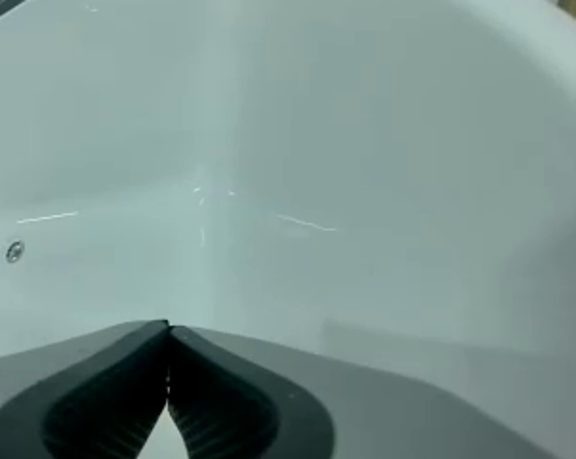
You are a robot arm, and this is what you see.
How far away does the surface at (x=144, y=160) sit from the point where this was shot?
Approximately 469mm.
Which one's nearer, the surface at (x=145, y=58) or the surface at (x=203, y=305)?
The surface at (x=145, y=58).
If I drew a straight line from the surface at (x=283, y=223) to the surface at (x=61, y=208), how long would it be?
Approximately 487mm.
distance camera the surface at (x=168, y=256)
Approximately 487mm.
